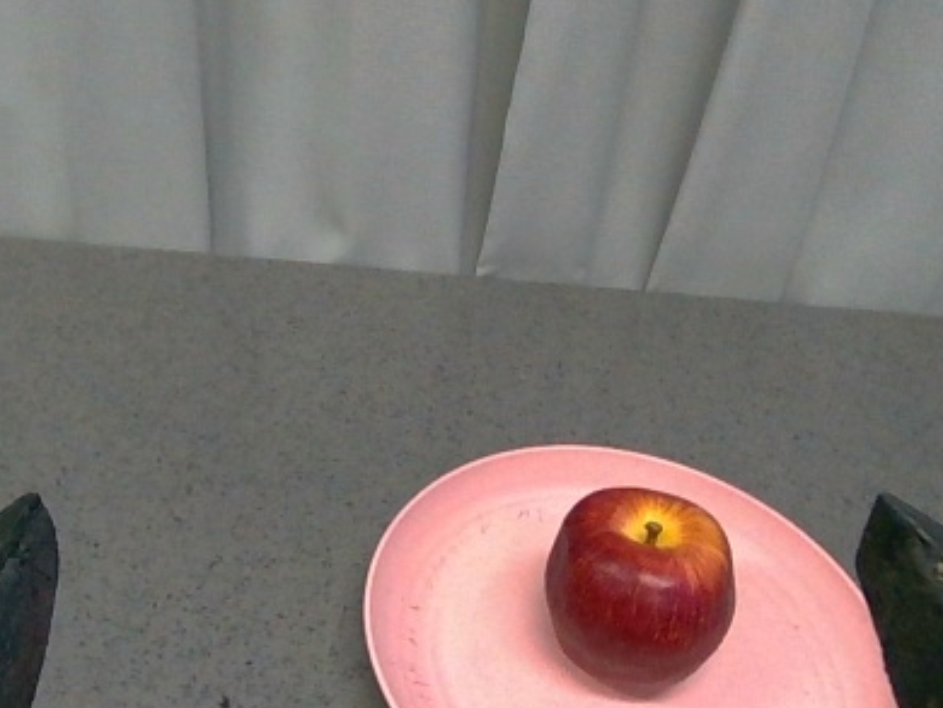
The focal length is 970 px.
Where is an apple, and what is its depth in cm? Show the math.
Location: (637, 576)
Endpoints: (545, 592), (733, 592)
Span in pixels = 733 − 545 = 188 px
Physical span ≈ 7.4 cm
Distance = focal length × physical span ÷ span in pixels = 970 × 7.4 ÷ 188 = 38.2 cm
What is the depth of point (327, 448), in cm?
54.9
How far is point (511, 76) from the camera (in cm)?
64.9
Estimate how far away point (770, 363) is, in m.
0.648
